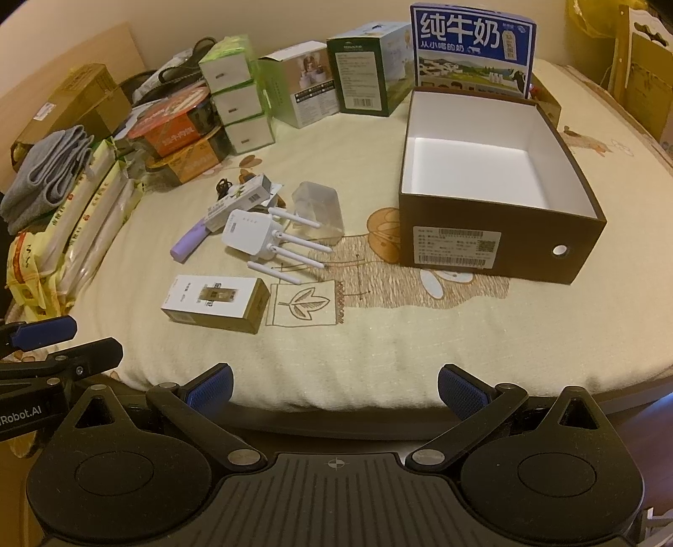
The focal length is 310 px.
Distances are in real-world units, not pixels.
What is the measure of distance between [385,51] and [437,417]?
690mm

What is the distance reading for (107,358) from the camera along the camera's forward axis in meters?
0.145

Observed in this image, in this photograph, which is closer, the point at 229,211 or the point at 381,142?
the point at 229,211

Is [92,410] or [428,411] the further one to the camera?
[428,411]

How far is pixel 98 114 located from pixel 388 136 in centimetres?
76.1

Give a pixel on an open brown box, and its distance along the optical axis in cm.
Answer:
(496, 248), 32.9 cm

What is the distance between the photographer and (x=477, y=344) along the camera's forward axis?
0.327m

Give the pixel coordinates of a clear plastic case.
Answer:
(319, 206)

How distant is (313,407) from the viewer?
0.339m

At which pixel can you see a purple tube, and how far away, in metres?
(189, 242), 0.482 metres

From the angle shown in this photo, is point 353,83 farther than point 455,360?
Yes

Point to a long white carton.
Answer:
(235,202)

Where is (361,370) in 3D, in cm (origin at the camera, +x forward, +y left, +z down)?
(33.7, -2.8, 8.6)

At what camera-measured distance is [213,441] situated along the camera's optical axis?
0.062 m

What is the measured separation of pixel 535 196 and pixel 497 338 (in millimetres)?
286

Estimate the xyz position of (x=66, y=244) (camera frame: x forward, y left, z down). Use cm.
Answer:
(46.4, 55.3, -9.7)

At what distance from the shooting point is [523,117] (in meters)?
0.454

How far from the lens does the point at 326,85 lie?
623 mm

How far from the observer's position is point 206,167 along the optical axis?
63.9cm

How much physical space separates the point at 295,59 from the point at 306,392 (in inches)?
25.44

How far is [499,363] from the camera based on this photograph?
1.015 ft
